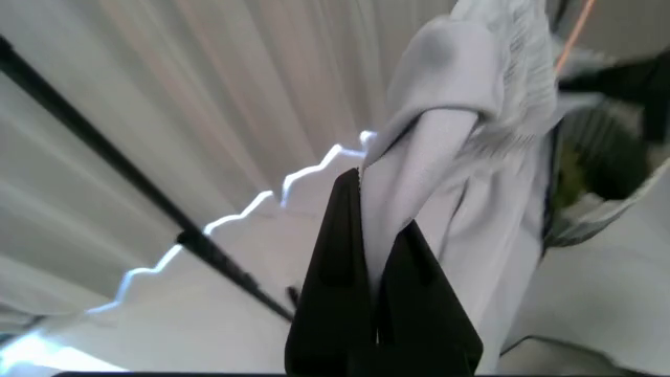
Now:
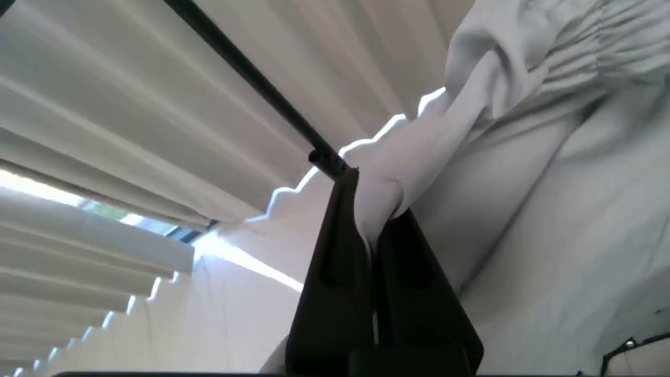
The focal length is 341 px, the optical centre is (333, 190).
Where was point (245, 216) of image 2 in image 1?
[86, 306]
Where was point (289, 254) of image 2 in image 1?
[143, 347]
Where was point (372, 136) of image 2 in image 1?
[239, 212]
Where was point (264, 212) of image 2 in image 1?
[113, 298]
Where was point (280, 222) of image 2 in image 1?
[133, 309]
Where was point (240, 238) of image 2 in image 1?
[75, 334]
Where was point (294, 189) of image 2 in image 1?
[153, 269]
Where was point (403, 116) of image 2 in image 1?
[270, 192]
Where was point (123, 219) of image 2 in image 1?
out of view
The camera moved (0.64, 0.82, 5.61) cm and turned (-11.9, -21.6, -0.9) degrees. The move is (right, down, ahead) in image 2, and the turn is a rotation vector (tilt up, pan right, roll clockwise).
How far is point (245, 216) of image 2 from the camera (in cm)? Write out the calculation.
In image 1: (86, 306)
Lens distortion: small
Corrected for the turn = (86, 306) rotated by (11.9, 21.6, 0.9) degrees = (251, 216)
Disparity in x = 251 − 245 = 6 px, too small to triangulate
Depth by eye ≈ 164.7 cm
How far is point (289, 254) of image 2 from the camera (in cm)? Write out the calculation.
In image 1: (143, 347)
Lens distortion: small
Corrected for the turn = (143, 347) rotated by (11.9, 21.6, 0.9) degrees = (293, 253)
Disparity in x = 293 − 289 = 4 px, too small to triangulate
Depth by eye ≈ 146.7 cm
